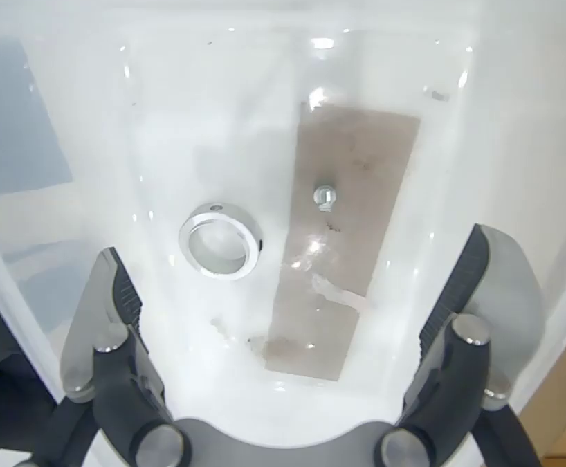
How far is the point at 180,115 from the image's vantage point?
173mm

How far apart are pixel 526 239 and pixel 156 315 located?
0.257m

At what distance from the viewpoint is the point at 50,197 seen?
207mm

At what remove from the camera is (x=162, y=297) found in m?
0.245

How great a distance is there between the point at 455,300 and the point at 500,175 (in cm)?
11.9

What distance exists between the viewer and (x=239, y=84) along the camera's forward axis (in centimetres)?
16.2

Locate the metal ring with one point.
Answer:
(220, 243)

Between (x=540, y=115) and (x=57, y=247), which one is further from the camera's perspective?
(x=57, y=247)

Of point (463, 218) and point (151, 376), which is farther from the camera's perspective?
point (463, 218)

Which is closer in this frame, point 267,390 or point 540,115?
point 540,115

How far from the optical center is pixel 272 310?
24.1 cm

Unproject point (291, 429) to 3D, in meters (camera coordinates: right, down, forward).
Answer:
(0.012, 0.195, 0.327)

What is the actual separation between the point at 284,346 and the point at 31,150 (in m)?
0.220

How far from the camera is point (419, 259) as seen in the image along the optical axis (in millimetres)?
207

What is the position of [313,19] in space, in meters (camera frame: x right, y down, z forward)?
(0.015, -0.096, 0.145)

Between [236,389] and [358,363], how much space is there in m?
0.112

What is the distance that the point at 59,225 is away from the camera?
0.713ft

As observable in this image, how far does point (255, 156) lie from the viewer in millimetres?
181
